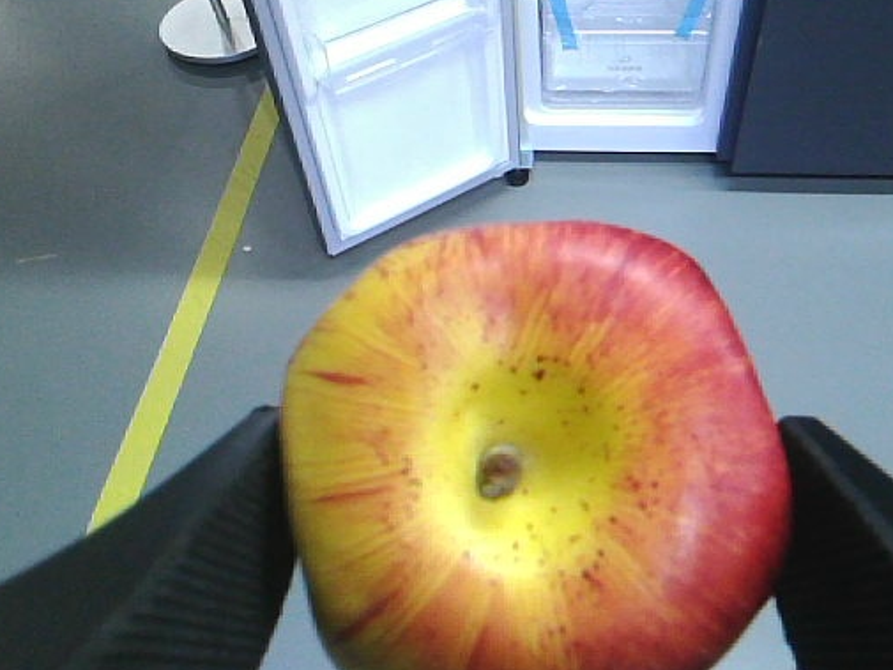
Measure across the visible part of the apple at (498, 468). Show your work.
True size: about 6.0 cm
Edges: (287, 480), (783, 454)
Size in the image = sqrt((783 - 287)^2 + (480 - 454)^2) = 497 px
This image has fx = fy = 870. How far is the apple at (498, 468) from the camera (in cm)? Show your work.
Depth = focal length * true size / size in the image = 870 * 6.0 / 497 = 10.5 cm
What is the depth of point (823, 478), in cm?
10.0
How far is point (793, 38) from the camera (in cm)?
135.4
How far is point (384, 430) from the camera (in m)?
0.101
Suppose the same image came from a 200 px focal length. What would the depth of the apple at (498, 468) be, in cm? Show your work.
Depth = focal length * true size / size in the image = 200 * 6.0 / 497 = 2.4 cm
